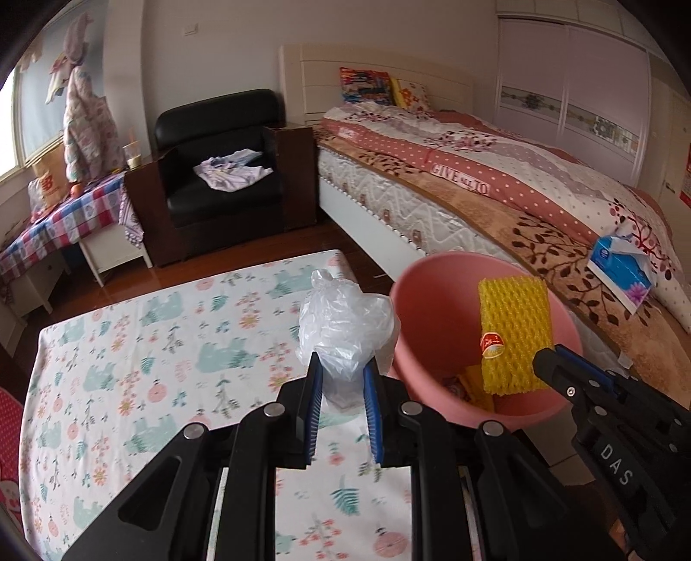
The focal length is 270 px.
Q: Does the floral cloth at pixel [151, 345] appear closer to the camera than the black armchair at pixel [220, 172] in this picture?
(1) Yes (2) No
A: 1
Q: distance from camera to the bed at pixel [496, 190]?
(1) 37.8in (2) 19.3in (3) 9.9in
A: 2
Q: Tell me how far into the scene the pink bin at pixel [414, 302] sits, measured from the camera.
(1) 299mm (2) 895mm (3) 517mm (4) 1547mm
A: 1
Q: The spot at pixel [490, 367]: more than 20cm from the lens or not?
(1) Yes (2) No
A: 2
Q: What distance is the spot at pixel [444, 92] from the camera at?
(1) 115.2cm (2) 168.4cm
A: 2
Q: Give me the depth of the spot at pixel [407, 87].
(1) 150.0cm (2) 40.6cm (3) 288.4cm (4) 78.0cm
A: 1
